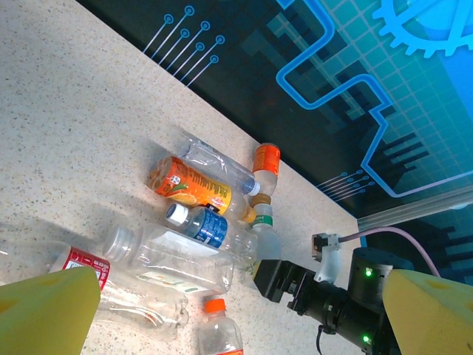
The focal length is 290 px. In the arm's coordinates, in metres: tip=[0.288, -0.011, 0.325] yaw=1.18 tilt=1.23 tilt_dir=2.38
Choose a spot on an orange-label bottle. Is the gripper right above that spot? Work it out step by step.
Orange-label bottle: at (174, 180)
Where the gripper would land: (15, 339)
Offset right in the image ≈ 0.111 m
Offset up in the image ≈ 0.208 m
Image right, in the arm's axes = (cos(yaw), sin(yaw)) = (cos(1.18), sin(1.18)) = (0.381, 0.925)
Image up, in the arm's axes = (-sin(yaw), cos(yaw)) = (-0.925, 0.381)
Move = offset right · image right + offset up · image up = 0.111 · (0.381, 0.925) + 0.208 · (-0.925, 0.381) = (-0.150, 0.182) m
Goal = tip + move = (0.288, -0.011) + (-0.150, 0.182) = (0.138, 0.171) m
Distance to move = √((-0.150)² + 0.182²) = 0.236 m
Lined up (within 0.02 m)? 0.236 ≥ 0.02, so no
